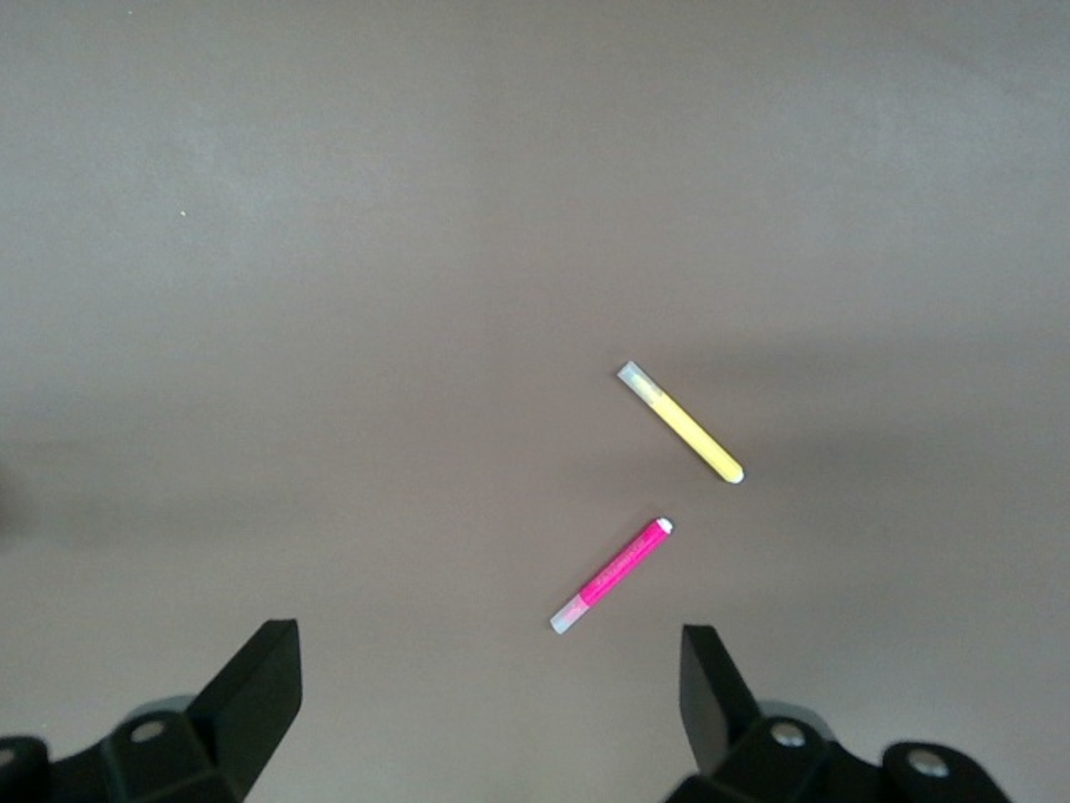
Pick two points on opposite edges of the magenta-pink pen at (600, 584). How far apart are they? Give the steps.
Physical size ~ 13.5 cm
Edge pixels: (554, 627), (669, 520)
Size in the image = sqrt((669 - 554)**2 + (627 - 520)**2) = 157 px
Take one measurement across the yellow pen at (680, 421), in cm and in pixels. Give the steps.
Physical size ~ 13.5 cm
Edge pixels: (624, 367), (741, 481)
Size in the image = sqrt((741 - 624)**2 + (481 - 367)**2) = 163 px
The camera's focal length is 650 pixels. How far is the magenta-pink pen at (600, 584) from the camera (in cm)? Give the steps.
Distance from the camera = focal length * physical size / size in the image = 650 * 13.5 / 157 = 55.9 cm
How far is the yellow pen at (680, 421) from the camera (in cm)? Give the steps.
Distance from the camera = focal length * physical size / size in the image = 650 * 13.5 / 163 = 53.8 cm
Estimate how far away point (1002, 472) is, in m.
0.531
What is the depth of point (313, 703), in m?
0.572
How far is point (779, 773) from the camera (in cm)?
9.5
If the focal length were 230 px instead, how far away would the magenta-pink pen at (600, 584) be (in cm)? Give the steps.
Distance from the camera = focal length * physical size / size in the image = 230 * 13.5 / 157 = 19.8 cm
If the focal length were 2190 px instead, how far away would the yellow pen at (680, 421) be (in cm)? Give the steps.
Distance from the camera = focal length * physical size / size in the image = 2190 * 13.5 / 163 = 181.4 cm
